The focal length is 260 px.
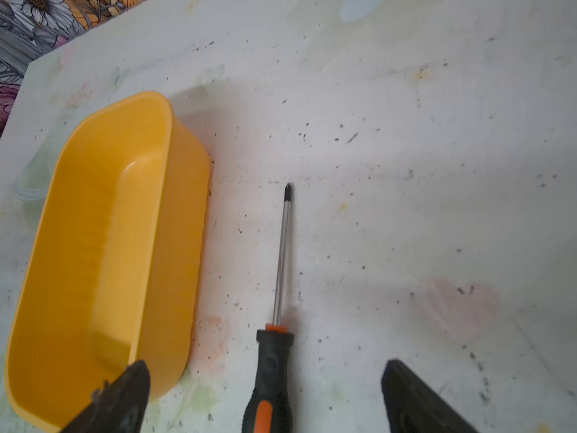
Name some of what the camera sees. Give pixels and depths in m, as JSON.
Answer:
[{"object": "yellow-orange bin", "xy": [100, 260], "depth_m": 0.272}]

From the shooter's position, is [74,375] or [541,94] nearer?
[541,94]

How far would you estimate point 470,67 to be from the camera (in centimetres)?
18.7

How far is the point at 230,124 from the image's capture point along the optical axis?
25.8 cm

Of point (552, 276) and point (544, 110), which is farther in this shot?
point (544, 110)

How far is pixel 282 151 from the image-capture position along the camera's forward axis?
225 millimetres

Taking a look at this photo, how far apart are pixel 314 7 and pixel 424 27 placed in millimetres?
109

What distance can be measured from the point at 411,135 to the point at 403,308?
10.7 centimetres

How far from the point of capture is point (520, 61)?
0.177 m

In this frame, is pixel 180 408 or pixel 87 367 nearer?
pixel 180 408

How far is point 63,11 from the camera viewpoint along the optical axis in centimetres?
47.7

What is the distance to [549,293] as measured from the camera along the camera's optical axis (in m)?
0.143

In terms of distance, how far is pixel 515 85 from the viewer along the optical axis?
174 mm

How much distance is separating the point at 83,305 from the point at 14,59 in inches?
27.72

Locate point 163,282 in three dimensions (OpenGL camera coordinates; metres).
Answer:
(-0.087, -0.042, -0.176)

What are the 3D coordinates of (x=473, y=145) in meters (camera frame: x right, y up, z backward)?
(0.113, 0.041, -0.173)

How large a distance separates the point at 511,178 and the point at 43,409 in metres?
0.349

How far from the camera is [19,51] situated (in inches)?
22.84
